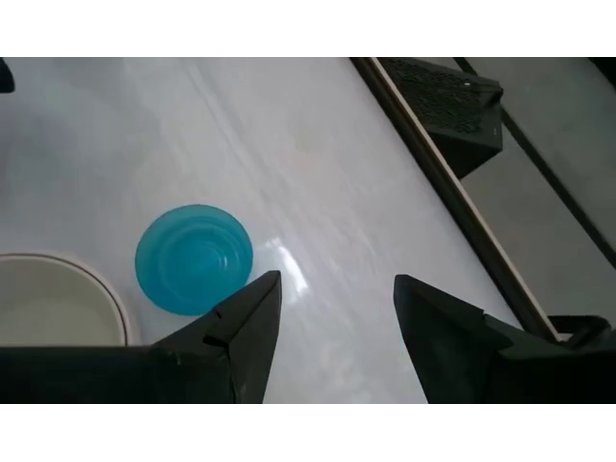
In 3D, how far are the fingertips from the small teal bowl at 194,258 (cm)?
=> 29.2 cm in a straight line.
